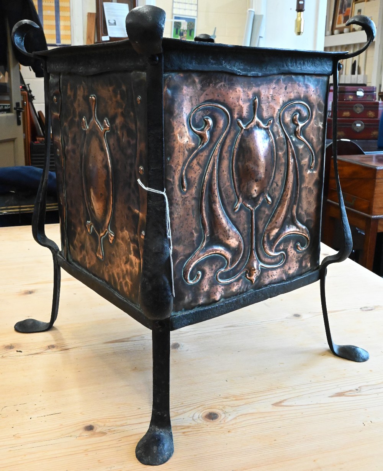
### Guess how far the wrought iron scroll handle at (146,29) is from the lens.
67.2 centimeters

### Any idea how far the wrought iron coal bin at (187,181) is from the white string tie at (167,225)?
5.7 centimeters

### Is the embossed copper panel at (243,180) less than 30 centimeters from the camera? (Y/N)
N

